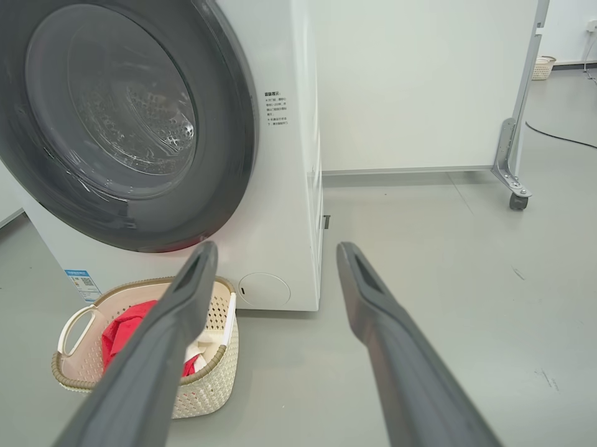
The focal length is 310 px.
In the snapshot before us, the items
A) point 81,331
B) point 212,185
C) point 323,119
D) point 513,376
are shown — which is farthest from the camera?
point 323,119

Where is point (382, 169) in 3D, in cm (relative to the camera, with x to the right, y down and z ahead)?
(28.3, -18.7, 109.8)

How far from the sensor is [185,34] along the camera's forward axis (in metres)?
0.347

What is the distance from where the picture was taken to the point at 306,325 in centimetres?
63.9

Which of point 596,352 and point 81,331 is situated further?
point 81,331

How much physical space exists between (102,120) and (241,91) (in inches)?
10.92

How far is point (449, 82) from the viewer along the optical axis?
93.1 cm

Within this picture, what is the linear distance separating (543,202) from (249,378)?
1.005 m

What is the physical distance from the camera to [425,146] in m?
1.040

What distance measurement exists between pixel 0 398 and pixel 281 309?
593 millimetres

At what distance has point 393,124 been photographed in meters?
1.010

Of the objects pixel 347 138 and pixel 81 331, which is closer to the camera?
pixel 81 331

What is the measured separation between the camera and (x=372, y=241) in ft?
2.900

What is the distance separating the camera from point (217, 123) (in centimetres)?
40.2

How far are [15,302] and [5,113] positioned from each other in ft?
1.945

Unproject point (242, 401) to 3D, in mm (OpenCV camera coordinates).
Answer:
(-96, 311, 501)

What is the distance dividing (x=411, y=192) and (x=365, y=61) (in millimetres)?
448

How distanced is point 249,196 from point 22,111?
38.8 cm

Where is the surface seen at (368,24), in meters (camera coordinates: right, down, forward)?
(0.184, -0.534, 0.869)

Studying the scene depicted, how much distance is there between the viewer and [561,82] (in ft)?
7.581

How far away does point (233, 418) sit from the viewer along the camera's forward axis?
0.477 meters

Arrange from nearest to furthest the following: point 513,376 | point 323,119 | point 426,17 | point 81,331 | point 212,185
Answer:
point 212,185, point 513,376, point 81,331, point 426,17, point 323,119

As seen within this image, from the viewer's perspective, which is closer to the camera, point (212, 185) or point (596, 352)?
point (212, 185)
